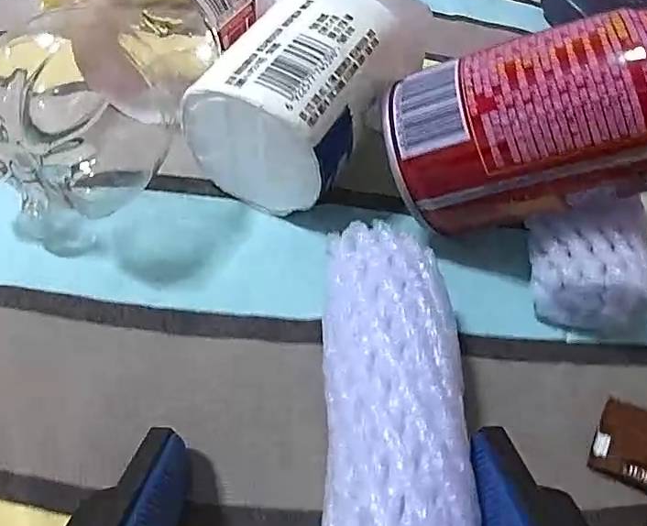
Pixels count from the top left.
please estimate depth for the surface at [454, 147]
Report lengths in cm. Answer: 13.8 cm
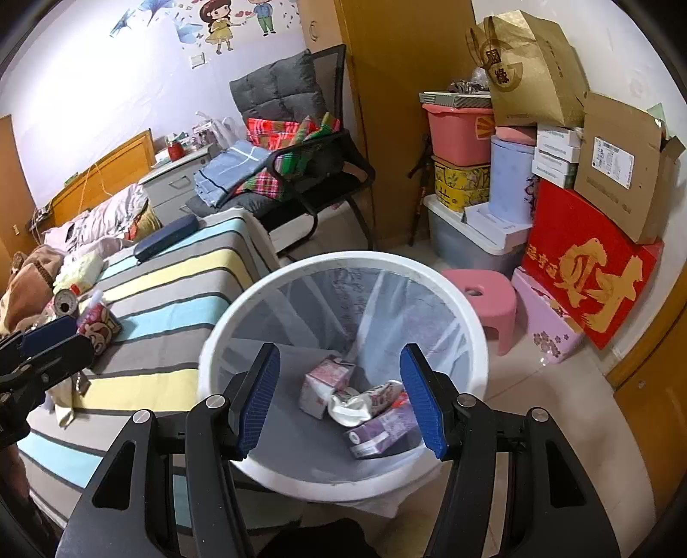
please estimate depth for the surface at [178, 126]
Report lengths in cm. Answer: 114.5 cm
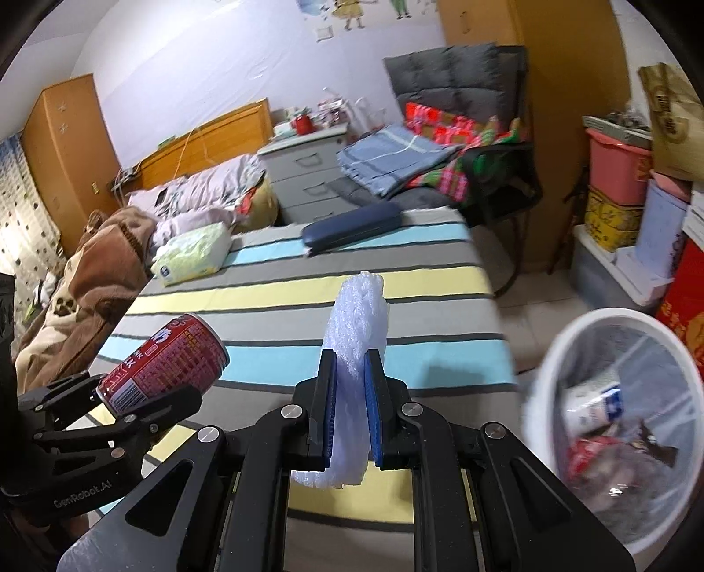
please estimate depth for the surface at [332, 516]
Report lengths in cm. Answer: 12.9 cm
